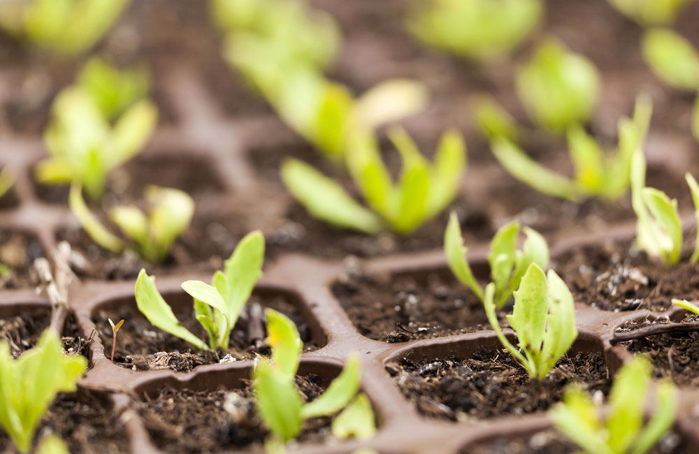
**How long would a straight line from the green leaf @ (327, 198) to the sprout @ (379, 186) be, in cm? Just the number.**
1.4

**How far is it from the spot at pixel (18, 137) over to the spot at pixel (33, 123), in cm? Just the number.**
0.9

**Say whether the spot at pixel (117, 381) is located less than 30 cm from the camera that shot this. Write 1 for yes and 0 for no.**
1

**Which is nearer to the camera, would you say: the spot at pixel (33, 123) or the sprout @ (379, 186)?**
sprout @ (379, 186)

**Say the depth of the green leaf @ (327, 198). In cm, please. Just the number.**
26.9

